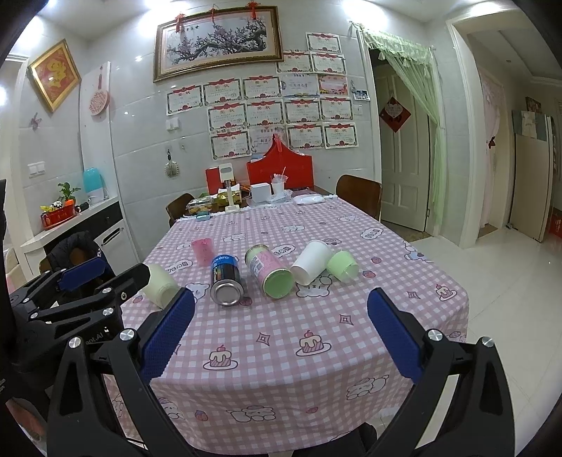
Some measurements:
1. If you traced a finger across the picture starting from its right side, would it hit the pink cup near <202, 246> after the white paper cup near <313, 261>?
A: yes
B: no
A: yes
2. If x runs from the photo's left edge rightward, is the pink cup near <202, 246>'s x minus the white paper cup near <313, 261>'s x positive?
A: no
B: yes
A: no
